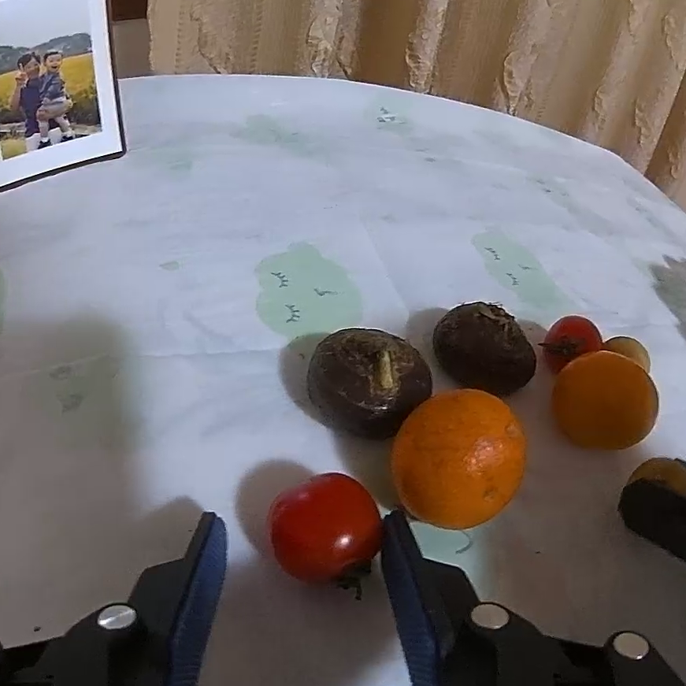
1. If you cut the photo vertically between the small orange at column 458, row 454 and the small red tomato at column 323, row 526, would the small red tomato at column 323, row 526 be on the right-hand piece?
No
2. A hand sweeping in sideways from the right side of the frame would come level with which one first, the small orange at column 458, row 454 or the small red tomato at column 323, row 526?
The small orange
